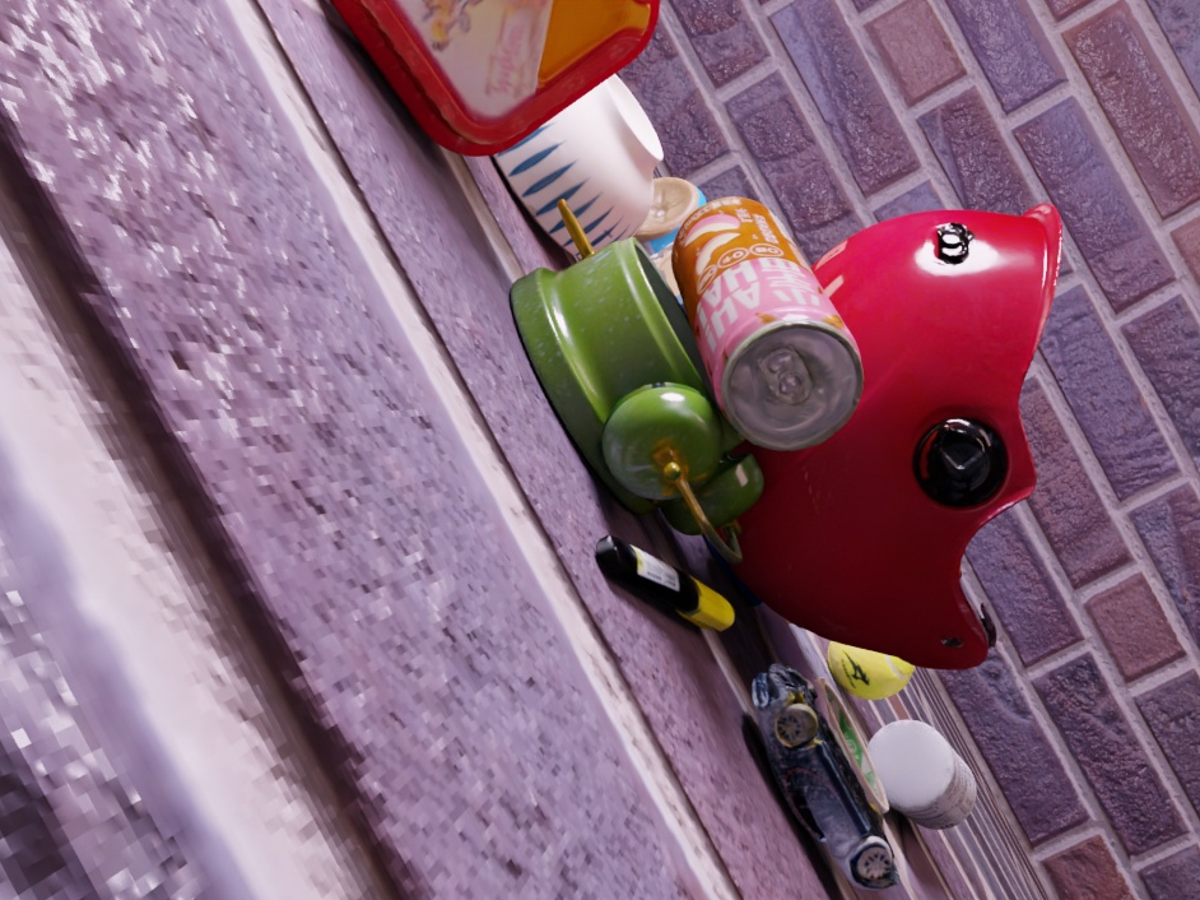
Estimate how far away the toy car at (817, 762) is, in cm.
49.7
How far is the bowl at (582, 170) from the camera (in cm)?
65.5
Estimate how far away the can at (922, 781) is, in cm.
81.4
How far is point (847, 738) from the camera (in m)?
0.69
